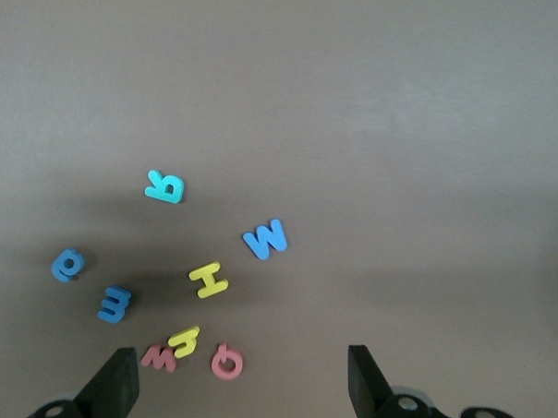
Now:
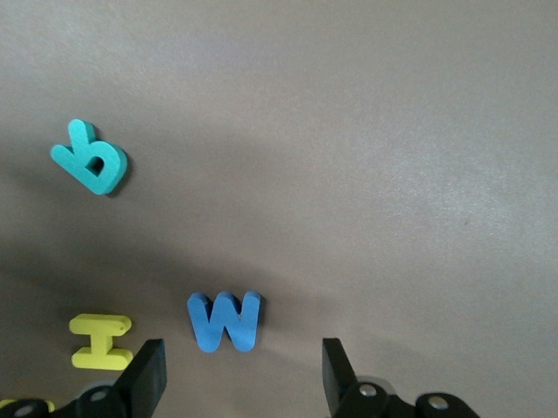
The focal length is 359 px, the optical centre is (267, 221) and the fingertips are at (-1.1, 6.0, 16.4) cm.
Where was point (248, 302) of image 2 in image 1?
[274, 223]
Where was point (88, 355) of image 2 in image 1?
[205, 288]
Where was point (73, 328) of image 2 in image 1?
[191, 277]
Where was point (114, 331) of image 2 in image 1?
[212, 270]
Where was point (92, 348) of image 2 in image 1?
[206, 284]
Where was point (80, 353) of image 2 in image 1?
[201, 289]
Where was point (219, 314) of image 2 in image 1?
[262, 236]
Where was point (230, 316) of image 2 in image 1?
[267, 235]
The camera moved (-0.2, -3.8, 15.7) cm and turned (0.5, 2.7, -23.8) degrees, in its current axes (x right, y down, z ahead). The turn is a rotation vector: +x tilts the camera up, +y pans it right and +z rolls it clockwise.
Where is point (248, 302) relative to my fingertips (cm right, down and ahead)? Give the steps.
Same point in image 1: (274, 223)
Lens distortion: small
Without the rotation = (274, 223) rotated by (-0.5, -2.7, 23.8) degrees = (256, 225)
Shift in y = 225 - 302 = -77 px
Pixels from centre = 225 - 221 = 4 px
Depth = (focal length * move down - pixels from centre * move ahead) / shift = (359 * (-3.8) - 4 * 15.7) / (-77) = (-1364.2 - 62.8) / (-77) = -1427 / (-77) = 18.5 cm
Right of the camera = (x - centre x) * depth / focal length = (248 - 267) * 18.5 / 359 = -1.0 cm
Down from the camera = (y - centre y) * depth / focal length = (302 - 221) * 18.5 / 359 = 4.2 cm
Offset = (right, down, depth) - fingertips = (-1.0, 4.2, 18.5) - (-1.1, 6.0, 16.4) = (0.1, -1.8, 2.1) cm
Between the fingers? no
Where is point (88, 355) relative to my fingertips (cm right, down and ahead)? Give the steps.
Same point in image 1: (205, 288)
Lens distortion: small
Without the rotation = (205, 288) rotated by (-0.5, -2.7, 23.8) degrees = (165, 257)
Shift in y = 257 - 355 = -98 px
Pixels from centre = 257 - 221 = 36 px
Depth = (focal length * move down - pixels from centre * move ahead) / shift = (359 * (-3.8) - 36 * 15.7) / (-98) = (-1364.2 - 565.2) / (-98) = -1929.4 / (-98) = 19.7 cm
Right of the camera ~ -10.0 cm
Down from the camera ~ 7.5 cm
Offset = (right, down, depth) - fingertips = (-10.0, 7.5, 19.7) - (-1.1, 6.0, 16.4) = (-8.9, 1.5, 3.3) cm
Between the fingers? no
